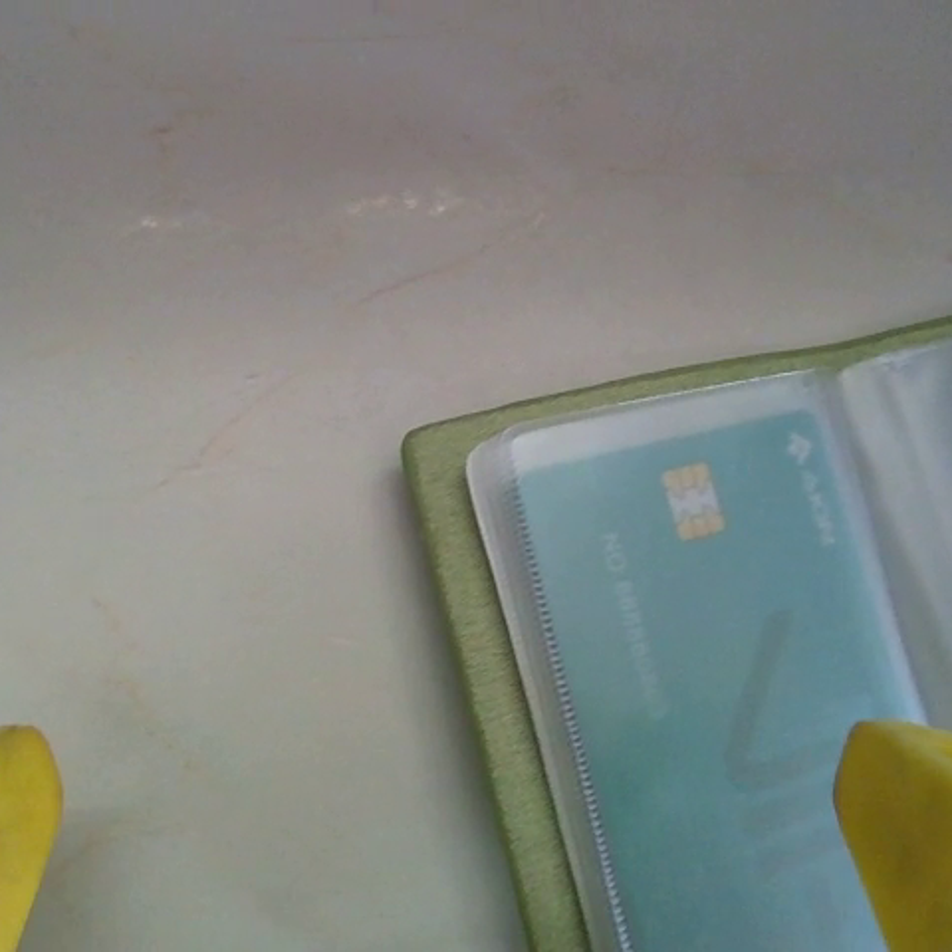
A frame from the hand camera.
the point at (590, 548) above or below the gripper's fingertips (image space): above
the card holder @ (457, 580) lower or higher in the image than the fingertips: higher
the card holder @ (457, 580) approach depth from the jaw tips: 3 centimeters
